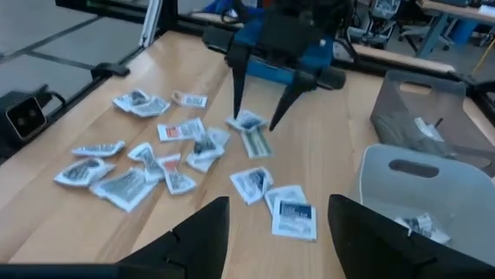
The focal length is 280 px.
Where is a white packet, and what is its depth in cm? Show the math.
Pixel: (125, 189)
Edges: (110, 200), (139, 168)
Apparent span = √((139 - 110)² + (200 - 168)²) = 43 px
True span ≈ 4.8 cm
Distance = focal length × true span / apparent span = 280 × 4.8 / 43 = 31.3 cm
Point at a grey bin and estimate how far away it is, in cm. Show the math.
Pixel: (412, 182)
Edges: (437, 226), (466, 164)
Apparent span = √((466 - 437)² + (226 - 164)²) = 68 px
True span ≈ 8.2 cm
Distance = focal length × true span / apparent span = 280 × 8.2 / 68 = 33.8 cm
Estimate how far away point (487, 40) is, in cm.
341.3
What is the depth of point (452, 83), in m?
0.473
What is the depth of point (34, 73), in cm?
175.8
